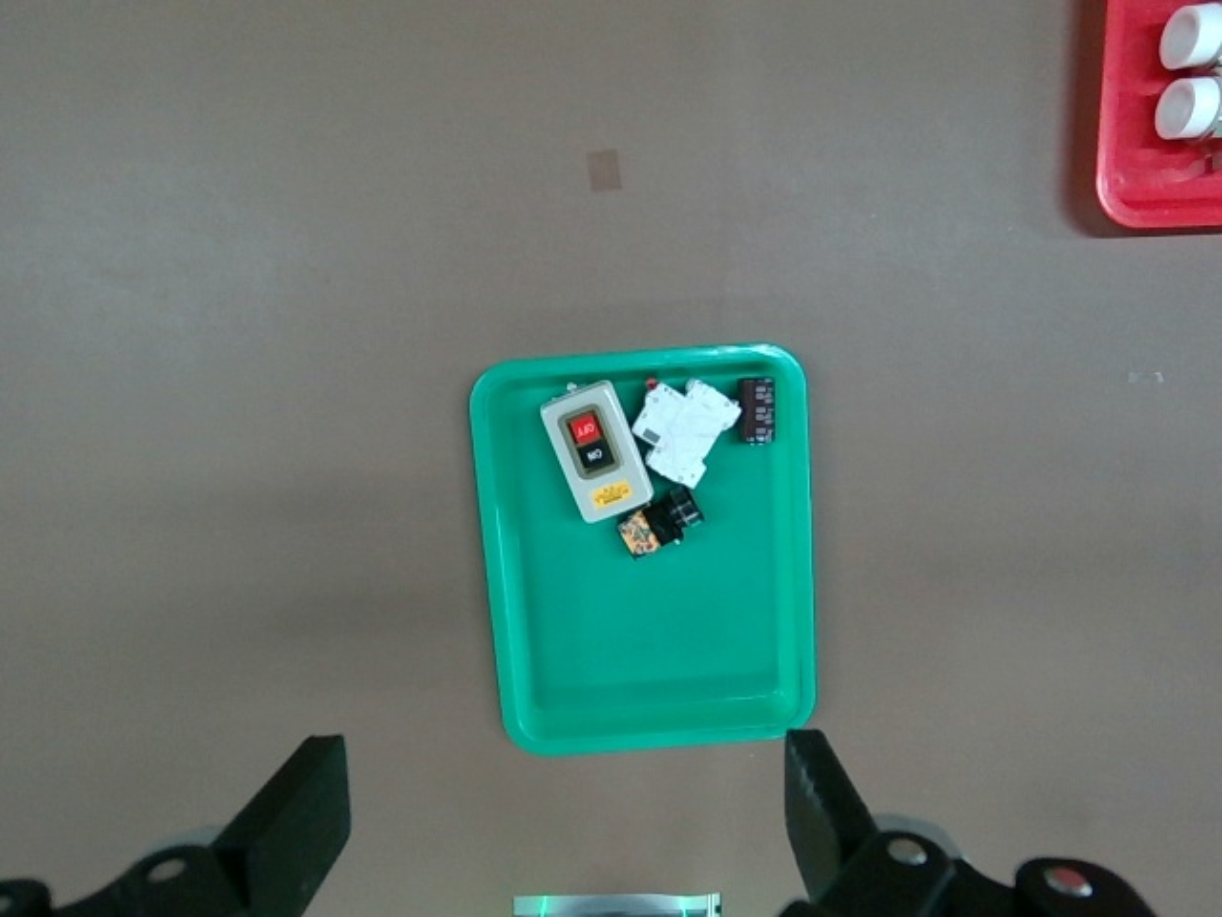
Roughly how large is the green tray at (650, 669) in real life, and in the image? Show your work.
Physical size ≈ 33.1 cm
Edges: (634, 352), (664, 745)
Size in the image = sqrt((664 - 634)^2 + (745 - 352)^2) = 394 px
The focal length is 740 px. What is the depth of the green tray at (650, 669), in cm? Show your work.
Depth = focal length * physical size / size in the image = 740 * 33.1 / 394 = 62.2 cm
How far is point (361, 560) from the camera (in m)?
0.63
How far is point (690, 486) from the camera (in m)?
0.59
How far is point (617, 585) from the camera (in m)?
0.63
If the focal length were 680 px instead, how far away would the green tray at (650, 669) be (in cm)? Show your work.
Depth = focal length * physical size / size in the image = 680 * 33.1 / 394 = 57.1 cm
